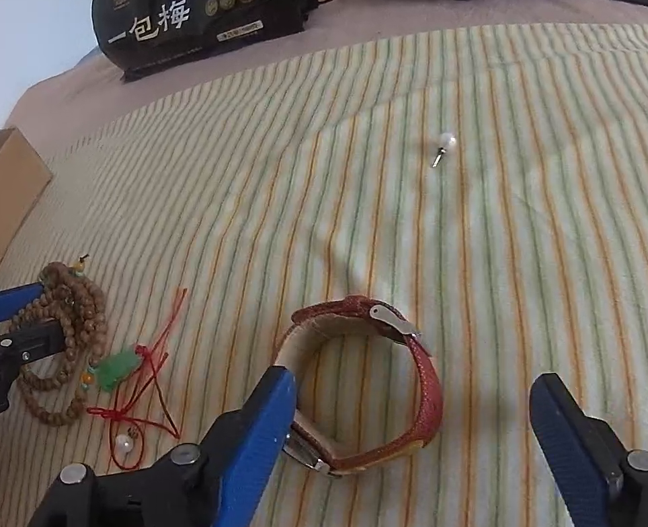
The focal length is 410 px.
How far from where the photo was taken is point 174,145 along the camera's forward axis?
0.267 metres

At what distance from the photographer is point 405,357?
0.453ft

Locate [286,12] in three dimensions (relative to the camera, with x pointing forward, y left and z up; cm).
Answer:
(32.0, 4.3, 22.0)

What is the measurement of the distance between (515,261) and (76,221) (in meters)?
0.282

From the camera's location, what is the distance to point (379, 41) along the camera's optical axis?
0.867 feet

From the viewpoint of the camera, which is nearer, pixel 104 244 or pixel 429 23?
pixel 104 244

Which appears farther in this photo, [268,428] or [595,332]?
[595,332]

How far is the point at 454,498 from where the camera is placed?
0.352 ft

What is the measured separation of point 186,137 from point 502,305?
0.752 ft

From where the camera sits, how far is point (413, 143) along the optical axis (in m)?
0.192

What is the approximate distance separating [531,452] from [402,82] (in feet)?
0.675

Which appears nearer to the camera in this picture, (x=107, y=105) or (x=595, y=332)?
(x=595, y=332)

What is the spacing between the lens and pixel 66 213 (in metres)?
0.275

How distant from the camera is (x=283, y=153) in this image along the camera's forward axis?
0.218 meters

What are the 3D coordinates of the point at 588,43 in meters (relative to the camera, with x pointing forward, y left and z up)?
(0.206, -0.168, 0.150)

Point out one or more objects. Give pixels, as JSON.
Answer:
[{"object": "red-strapped watch", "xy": [431, 396]}]

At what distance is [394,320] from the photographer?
0.406 ft

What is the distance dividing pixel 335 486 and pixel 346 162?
0.145 metres
